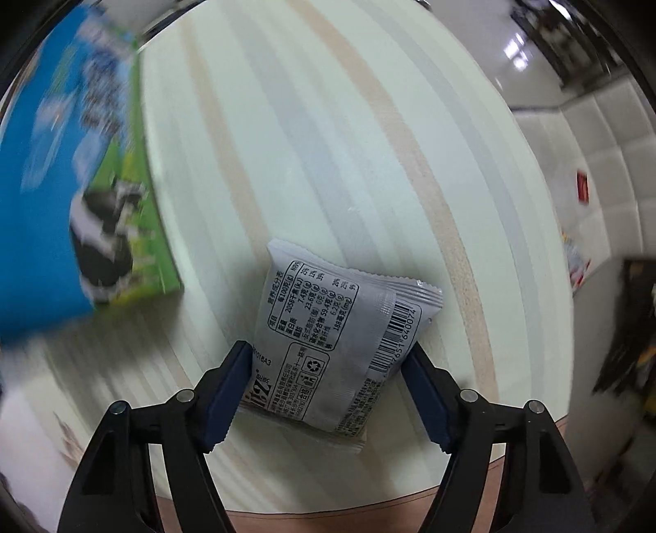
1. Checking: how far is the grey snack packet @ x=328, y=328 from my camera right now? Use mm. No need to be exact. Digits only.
110
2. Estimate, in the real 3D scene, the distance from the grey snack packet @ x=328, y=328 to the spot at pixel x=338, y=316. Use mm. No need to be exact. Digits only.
7
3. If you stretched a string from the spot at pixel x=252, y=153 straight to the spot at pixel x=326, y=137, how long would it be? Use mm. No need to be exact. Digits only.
44
